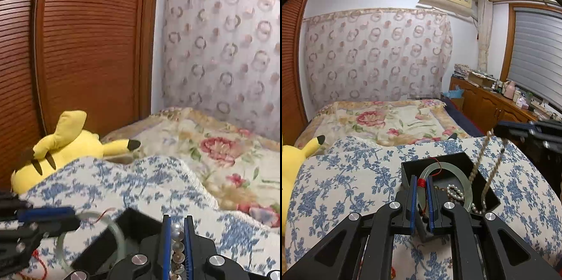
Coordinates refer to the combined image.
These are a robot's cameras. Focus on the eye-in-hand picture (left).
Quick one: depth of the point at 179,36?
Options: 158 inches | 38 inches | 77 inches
77 inches
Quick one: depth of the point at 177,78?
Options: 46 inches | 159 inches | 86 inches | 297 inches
86 inches
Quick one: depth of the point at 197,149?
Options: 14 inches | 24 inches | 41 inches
41 inches
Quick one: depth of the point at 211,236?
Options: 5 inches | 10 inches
10 inches
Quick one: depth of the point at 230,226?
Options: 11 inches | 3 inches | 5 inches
11 inches
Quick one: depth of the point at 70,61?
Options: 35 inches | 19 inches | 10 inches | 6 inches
35 inches
